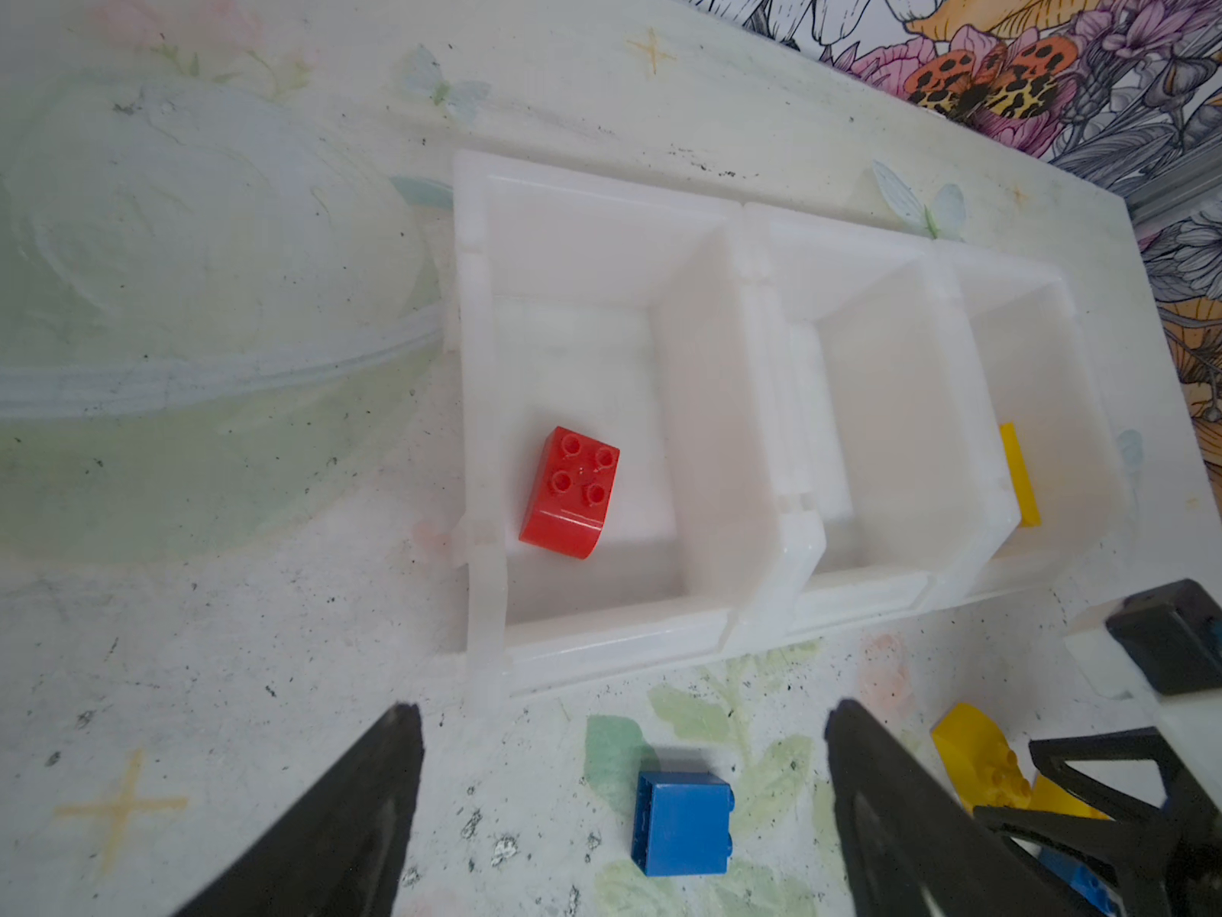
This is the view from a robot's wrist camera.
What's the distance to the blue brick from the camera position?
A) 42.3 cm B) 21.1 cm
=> B) 21.1 cm
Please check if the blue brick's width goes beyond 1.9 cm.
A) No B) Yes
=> B) Yes
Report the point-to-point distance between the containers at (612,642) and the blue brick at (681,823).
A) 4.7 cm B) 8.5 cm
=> B) 8.5 cm
